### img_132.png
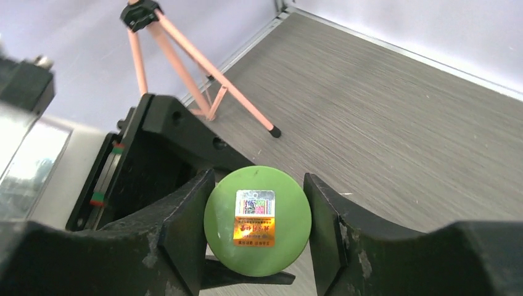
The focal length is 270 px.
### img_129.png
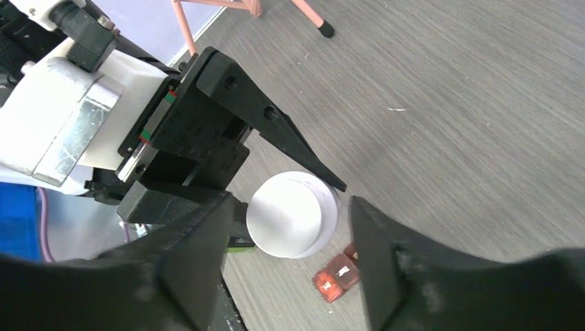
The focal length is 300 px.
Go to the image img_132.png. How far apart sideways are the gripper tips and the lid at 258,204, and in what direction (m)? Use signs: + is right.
0.001
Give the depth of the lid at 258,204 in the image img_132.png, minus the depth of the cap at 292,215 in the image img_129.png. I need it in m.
-0.026
